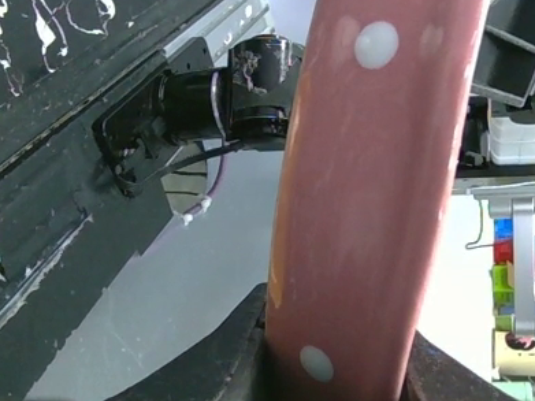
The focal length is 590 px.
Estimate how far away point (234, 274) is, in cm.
66.7
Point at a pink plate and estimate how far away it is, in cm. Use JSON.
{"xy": [400, 11], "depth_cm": 7.4}
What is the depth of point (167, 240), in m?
0.540
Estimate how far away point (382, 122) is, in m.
0.076
